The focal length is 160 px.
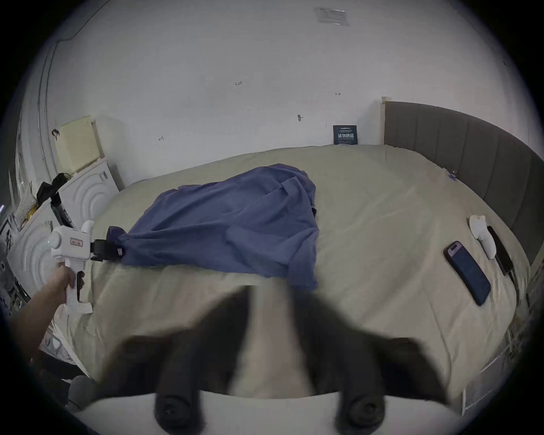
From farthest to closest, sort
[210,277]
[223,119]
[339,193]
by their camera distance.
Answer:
1. [223,119]
2. [339,193]
3. [210,277]

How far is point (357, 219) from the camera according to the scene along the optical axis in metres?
0.30

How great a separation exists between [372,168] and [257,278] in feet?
1.79

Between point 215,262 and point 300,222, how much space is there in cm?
14.9

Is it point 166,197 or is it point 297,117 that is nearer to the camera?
point 166,197

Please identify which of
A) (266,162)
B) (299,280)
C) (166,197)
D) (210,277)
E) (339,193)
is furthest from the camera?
(266,162)

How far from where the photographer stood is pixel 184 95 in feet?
2.42

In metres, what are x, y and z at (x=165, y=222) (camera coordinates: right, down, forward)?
(-0.263, 0.011, 0.343)

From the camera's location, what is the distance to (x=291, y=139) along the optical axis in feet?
3.13

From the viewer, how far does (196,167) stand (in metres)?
0.93

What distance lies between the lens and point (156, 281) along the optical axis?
0.794 ft

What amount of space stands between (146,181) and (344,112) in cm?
148.4

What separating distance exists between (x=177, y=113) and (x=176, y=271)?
1.06 metres

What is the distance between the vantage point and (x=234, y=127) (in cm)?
89.5

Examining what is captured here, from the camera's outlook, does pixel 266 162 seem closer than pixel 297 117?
Yes

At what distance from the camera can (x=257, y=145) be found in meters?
0.97

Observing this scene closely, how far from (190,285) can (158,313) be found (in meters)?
0.08

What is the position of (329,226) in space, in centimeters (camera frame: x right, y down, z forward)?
(11.2, 1.7, 30.3)

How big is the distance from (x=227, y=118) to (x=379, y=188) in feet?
3.04

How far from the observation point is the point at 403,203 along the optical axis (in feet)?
1.04

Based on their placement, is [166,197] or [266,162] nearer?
[166,197]

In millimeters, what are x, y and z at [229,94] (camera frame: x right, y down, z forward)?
(-260, -751, 770)

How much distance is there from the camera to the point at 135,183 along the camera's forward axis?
1.00m
